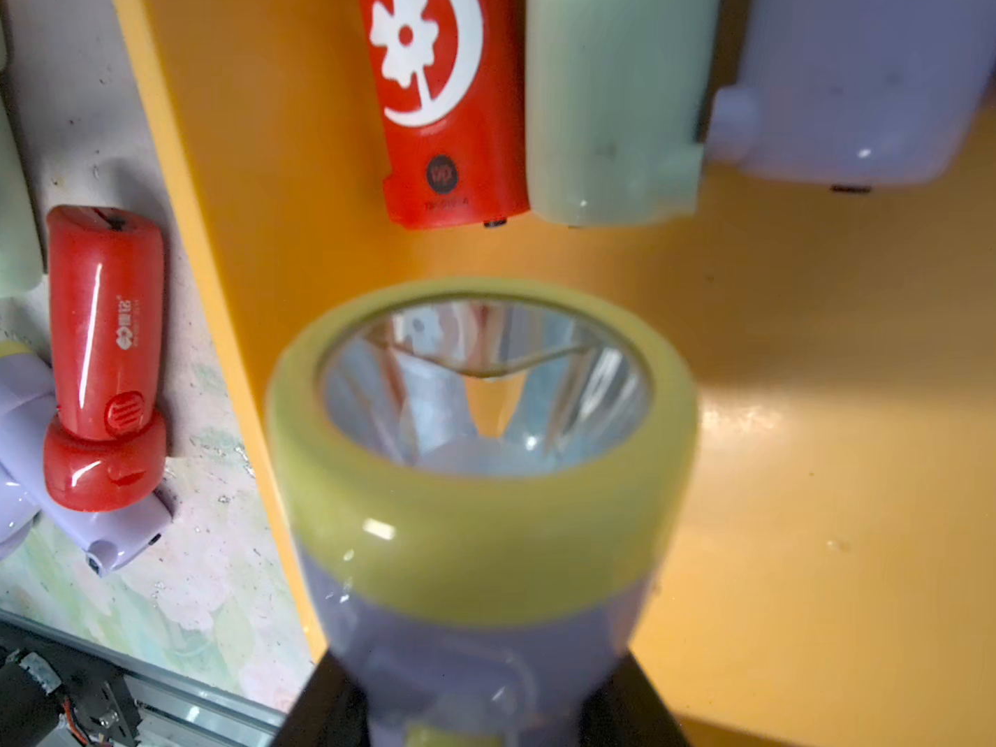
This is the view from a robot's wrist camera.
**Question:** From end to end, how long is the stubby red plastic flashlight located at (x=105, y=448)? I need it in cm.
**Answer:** About 12.4 cm.

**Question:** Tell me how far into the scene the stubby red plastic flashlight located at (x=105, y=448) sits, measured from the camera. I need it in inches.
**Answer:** About 8.1 in.

